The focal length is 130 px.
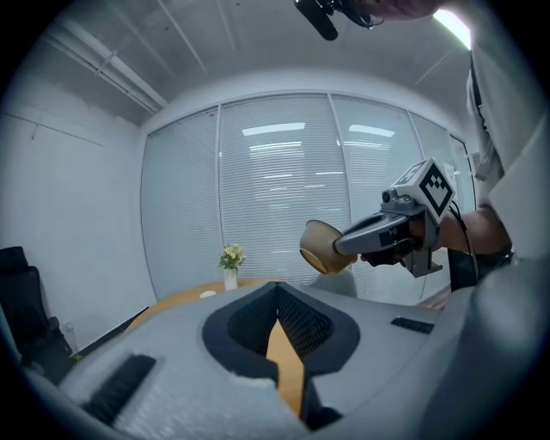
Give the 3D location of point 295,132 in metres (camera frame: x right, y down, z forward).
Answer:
(0.167, -0.770, 1.013)

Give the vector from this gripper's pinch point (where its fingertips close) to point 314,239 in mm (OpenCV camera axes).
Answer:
(50, -23, 84)

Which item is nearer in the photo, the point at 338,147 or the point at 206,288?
the point at 206,288

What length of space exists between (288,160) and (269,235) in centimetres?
64.7

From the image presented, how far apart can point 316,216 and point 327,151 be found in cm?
57.0

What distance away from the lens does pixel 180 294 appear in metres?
0.665

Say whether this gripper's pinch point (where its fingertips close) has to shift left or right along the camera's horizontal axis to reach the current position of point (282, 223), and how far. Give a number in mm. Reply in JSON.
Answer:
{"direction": "right", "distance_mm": 41}

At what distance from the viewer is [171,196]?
109.4cm

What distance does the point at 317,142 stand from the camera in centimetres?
100.2

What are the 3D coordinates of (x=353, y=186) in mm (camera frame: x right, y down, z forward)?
(657, -288, 989)

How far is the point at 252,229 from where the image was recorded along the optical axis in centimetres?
105.0

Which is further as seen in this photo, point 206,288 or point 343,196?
point 343,196

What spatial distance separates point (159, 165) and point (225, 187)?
937 mm

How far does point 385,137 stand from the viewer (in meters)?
0.954

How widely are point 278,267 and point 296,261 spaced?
0.158 m

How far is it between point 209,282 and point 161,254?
656mm

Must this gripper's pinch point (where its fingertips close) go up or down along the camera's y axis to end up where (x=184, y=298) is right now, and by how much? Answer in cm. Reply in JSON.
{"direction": "down", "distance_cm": 42.9}

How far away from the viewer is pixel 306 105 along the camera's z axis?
3.283ft

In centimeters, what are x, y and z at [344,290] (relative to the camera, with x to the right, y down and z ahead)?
(46.9, 49.2, 77.1)

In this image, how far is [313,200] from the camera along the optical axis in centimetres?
101.5

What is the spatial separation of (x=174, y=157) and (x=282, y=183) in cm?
118.9

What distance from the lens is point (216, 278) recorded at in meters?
1.078

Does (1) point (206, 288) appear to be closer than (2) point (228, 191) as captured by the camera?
Yes

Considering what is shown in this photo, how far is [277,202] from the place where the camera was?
1034 millimetres

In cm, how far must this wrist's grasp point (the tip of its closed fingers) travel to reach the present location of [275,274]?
101.8
